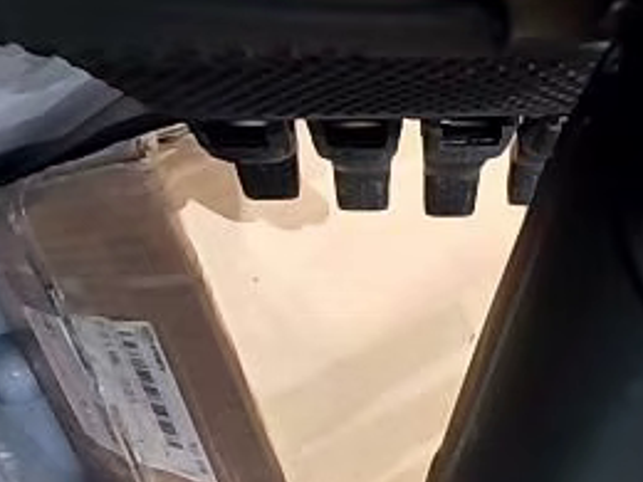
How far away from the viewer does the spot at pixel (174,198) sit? about 22.8 cm
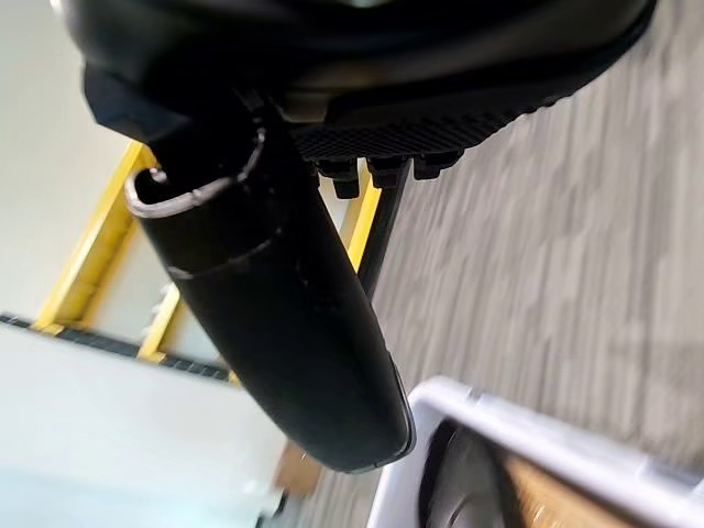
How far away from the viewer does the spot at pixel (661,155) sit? about 72.2 cm
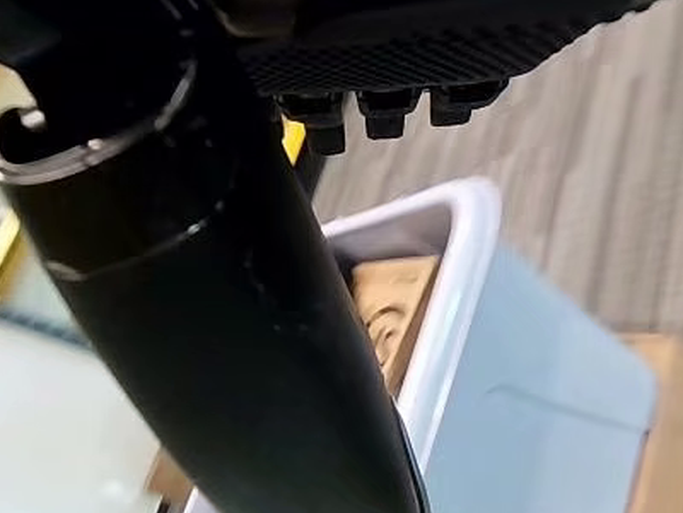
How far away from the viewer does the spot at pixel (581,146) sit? about 103.6 cm
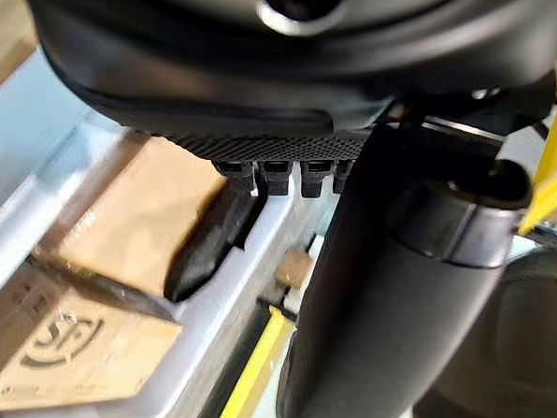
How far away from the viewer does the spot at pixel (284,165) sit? about 13.9 cm
